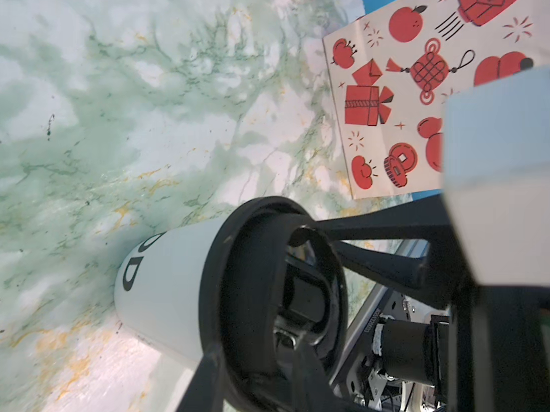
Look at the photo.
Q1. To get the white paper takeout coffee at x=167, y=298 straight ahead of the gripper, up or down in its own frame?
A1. down

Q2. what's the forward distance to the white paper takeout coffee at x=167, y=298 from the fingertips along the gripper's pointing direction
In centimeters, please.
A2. 5.4 cm

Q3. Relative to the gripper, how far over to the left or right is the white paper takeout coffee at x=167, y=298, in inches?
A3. 1.6 in to the left

